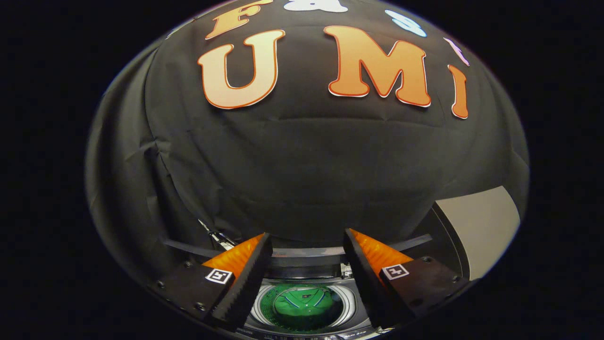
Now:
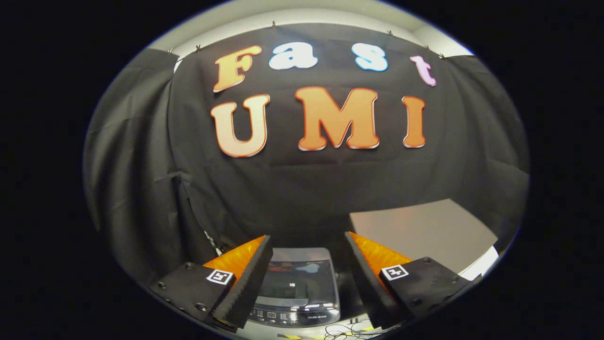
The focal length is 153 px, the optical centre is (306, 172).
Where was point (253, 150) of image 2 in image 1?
[256, 96]
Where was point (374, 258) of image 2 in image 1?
on the gripper
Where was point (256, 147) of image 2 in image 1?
[260, 92]
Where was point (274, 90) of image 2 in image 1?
[291, 27]
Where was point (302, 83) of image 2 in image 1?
[332, 23]
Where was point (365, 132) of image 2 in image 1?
[417, 87]
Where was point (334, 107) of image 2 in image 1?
[379, 51]
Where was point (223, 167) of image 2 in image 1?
[212, 127]
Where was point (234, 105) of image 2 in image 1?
[230, 46]
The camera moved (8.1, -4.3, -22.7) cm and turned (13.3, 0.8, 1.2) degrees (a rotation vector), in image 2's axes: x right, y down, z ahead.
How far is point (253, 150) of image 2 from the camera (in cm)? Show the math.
In image 1: (256, 96)
Lens distortion: too large to triangulate
Depth ≈ 64.9 cm
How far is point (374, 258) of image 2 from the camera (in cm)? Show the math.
In image 1: it moves with the camera, so can't triangulate
Depth ≈ 8.8 cm
